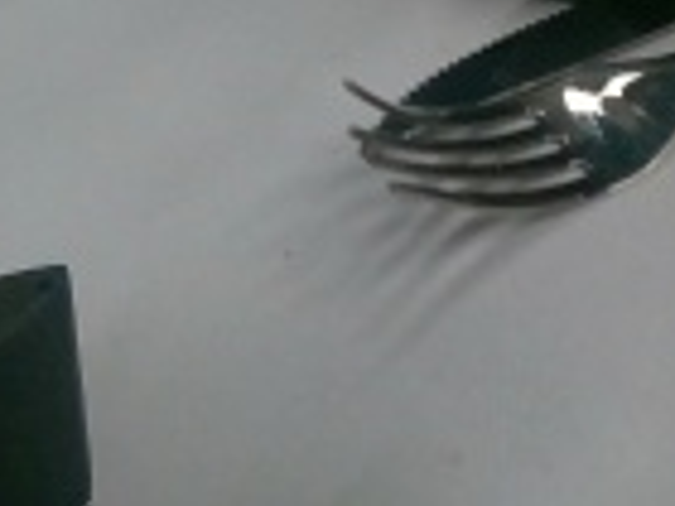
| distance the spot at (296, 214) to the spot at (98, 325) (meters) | 0.033 |
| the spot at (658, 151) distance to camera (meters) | 0.170 |
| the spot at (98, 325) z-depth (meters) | 0.151 |
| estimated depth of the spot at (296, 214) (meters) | 0.163 |
